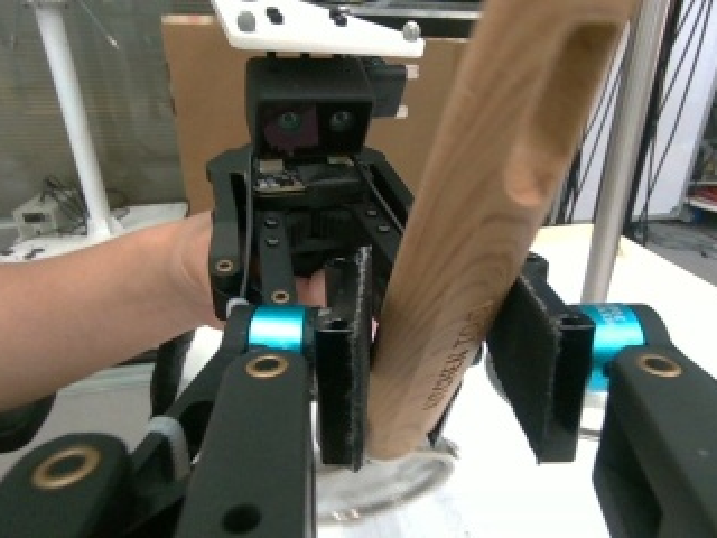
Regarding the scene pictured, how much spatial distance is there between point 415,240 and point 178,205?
258.8 centimetres

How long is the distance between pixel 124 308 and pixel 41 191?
242.3 centimetres

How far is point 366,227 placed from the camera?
184 mm

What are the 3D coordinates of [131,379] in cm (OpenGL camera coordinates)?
(-67.0, -32.8, -146.7)

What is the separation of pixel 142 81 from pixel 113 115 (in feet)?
0.74

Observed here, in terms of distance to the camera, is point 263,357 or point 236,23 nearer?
point 263,357

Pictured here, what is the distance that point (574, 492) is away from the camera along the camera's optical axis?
289 mm

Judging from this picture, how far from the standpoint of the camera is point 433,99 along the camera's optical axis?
5.872 feet

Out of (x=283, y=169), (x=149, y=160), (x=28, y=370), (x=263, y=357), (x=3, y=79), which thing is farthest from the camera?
(x=149, y=160)

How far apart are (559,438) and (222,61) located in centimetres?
184.5

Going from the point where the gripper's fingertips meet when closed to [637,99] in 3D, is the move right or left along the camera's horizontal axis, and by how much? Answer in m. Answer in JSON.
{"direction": "right", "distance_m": 0.155}

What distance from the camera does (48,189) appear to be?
2230 millimetres

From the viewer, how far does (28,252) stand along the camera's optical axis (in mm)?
1959

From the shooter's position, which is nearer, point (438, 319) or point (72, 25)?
point (438, 319)

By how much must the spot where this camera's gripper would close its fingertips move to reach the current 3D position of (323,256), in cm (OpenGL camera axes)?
(-2.9, 1.2, -10.0)

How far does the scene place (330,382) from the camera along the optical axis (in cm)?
7.9

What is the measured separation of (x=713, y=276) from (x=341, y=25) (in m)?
2.34

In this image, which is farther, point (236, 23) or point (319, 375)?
point (236, 23)

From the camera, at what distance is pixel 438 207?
76 millimetres

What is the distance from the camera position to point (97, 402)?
1.38m

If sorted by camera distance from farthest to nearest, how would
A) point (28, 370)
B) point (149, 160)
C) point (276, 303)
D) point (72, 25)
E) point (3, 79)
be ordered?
point (149, 160) > point (72, 25) > point (3, 79) > point (28, 370) > point (276, 303)

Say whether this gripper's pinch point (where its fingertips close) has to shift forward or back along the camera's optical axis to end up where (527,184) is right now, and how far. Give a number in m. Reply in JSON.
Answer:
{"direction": "back", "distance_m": 0.042}

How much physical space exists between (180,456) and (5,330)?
0.982 ft

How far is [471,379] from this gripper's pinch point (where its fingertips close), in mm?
300

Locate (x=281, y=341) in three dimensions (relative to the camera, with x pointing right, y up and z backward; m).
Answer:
(-0.012, -0.012, -0.079)

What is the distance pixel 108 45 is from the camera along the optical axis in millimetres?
2330

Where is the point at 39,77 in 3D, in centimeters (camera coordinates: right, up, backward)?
(-136.7, 82.3, -213.8)
